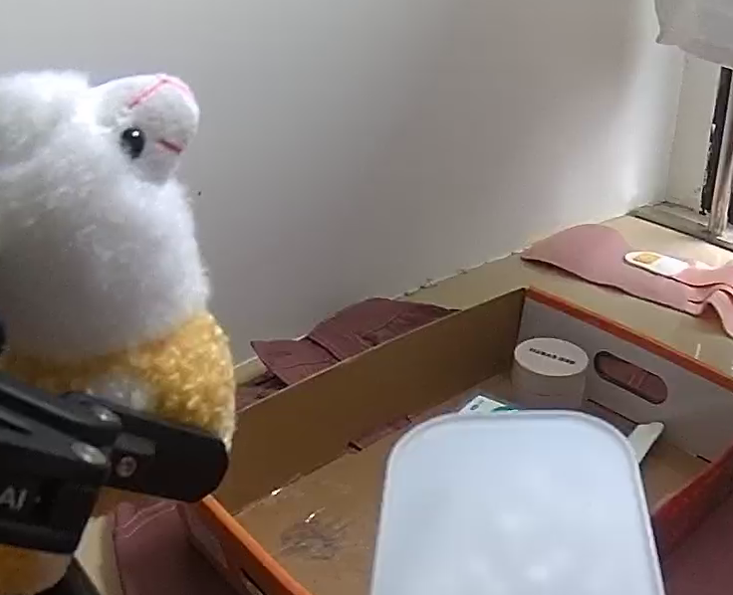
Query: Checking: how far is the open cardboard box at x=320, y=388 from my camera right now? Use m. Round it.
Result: around 0.48m
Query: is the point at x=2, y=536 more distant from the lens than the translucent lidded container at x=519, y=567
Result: yes
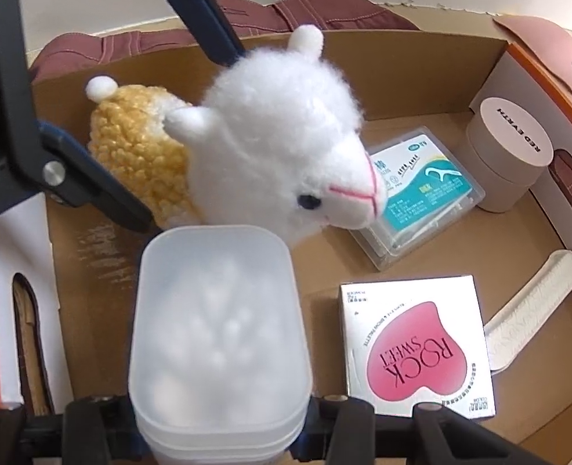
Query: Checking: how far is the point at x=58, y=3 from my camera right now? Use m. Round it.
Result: around 0.28m
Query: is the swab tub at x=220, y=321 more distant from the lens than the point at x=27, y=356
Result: no
